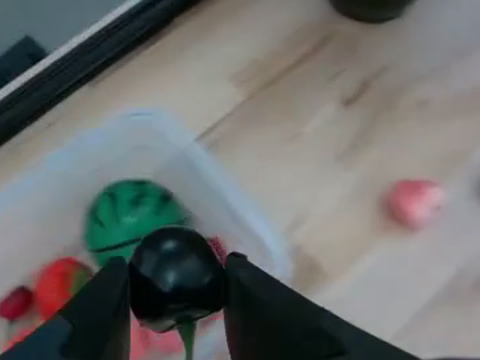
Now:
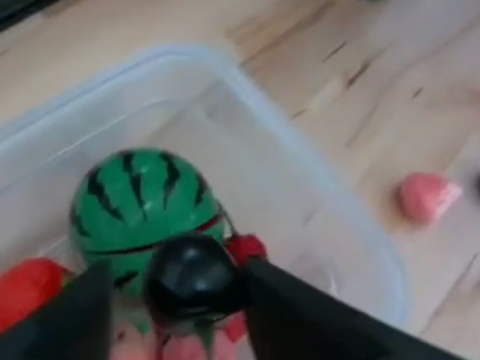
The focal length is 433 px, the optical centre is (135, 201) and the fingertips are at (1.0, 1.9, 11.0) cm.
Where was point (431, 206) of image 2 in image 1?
[412, 210]
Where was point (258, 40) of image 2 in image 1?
[258, 80]
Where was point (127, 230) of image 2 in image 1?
[105, 235]
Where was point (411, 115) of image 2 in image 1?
[413, 125]
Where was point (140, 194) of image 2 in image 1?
[117, 210]
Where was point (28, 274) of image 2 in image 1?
[60, 268]
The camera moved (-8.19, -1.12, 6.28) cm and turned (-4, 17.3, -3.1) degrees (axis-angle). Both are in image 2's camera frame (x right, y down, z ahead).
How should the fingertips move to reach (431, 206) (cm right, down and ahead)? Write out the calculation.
In image 1: (412, 210)
Lens distortion: small
Corrected for the turn = (412, 210) rotated by (4, -17.3, 3.1) degrees = (254, 190)
Shift in x = 254 − 431 = -177 px
Pixels from centre = 254 − 135 = 119 px
Depth = (focal length × move right − pixels from centre × move ahead) / shift = (433 × (-8.19) − 119 × 6.28) / (-177) = (-3546.27 − 747.32) / (-177) = -4293.59 / (-177) = 24.3 cm
Right of the camera ≈ 16.9 cm
Down from the camera ≈ 0.3 cm
From the fingertips = (right, down, depth) − fingertips = (16.9, 0.3, 24.3) − (1.0, 1.9, 11.0) = (15.9, -1.6, 13.3) cm
Between the fingers? no
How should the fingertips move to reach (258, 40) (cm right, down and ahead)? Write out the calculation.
In image 1: (258, 80)
Lens distortion: small
Corrected for the turn = (258, 80) rotated by (4, -17.3, 3.1) degrees = (132, 55)
Shift in x = 132 − 258 = -126 px
Pixels from centre = 132 − 135 = -3 px
Depth = (focal length × move right − pixels from centre × move ahead) / shift = (433 × (-8.19) − (-3) × 6.28) / (-126) = (-3546.27 − (-18.84)) / (-126) = -3527.43 / (-126) = 28.0 cm
Right of the camera = (x − centre x) × depth / focal length = (258 − 135) × 28.0 / 433 = 8.0 cm
Down from the camera = (y − centre y) × depth / focal length = (40 − 201) × 28.0 / 433 = -10.4 cm
From the fingertips = (right, down, depth) − fingertips = (8.0, -10.4, 28.0) − (1.0, 1.9, 11.0) = (7.0, -12.3, 17.0) cm
Between the fingers? no
